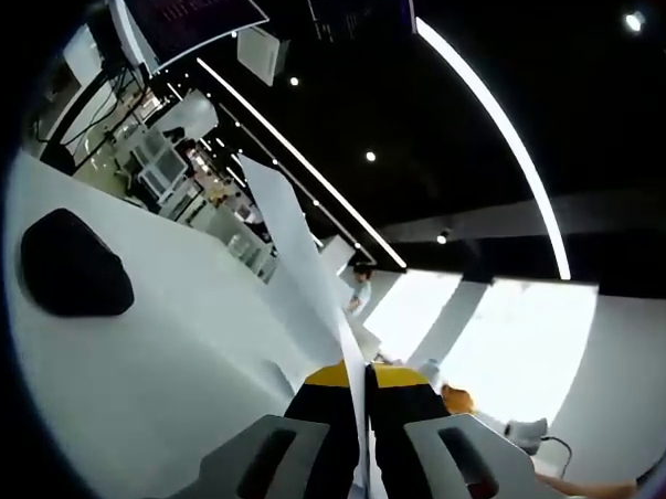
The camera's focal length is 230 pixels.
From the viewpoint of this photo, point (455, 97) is 1.6m away.
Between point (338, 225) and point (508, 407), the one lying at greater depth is point (338, 225).
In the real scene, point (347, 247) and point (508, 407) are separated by 5.2m, point to point.
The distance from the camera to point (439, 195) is 2.8m.
